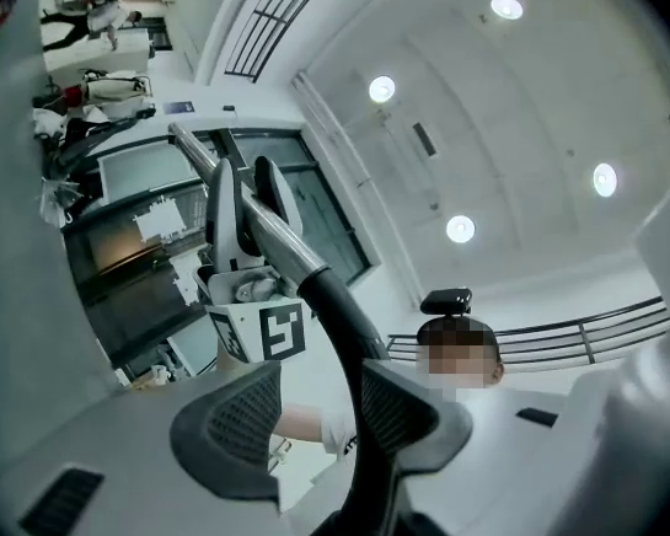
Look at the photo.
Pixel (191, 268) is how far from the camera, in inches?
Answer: Depth: 75.8in.
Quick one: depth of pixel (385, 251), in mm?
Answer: Depth: 4174mm.
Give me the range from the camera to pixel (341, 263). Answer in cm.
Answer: 386.5cm, roughly.
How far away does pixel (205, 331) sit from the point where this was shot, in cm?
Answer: Looks like 192.2cm.
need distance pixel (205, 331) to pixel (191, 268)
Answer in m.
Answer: approx 0.798m
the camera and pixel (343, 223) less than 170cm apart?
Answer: Nope.
